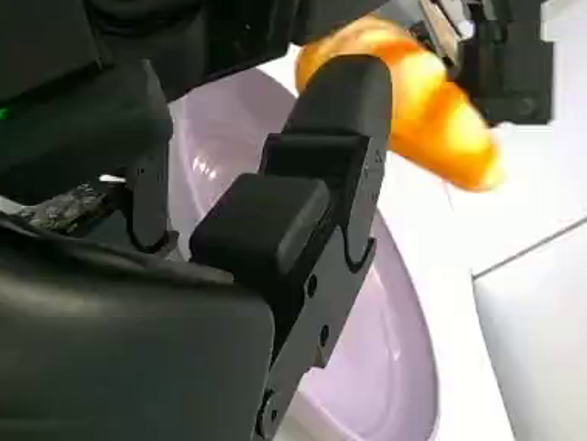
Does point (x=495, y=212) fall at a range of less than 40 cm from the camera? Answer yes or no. no
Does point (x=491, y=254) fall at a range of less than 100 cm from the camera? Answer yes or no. yes
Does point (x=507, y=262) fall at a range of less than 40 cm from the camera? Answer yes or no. no
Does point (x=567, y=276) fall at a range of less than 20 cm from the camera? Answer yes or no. no
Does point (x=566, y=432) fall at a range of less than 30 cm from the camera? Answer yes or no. no
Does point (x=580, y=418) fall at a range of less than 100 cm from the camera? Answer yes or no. yes
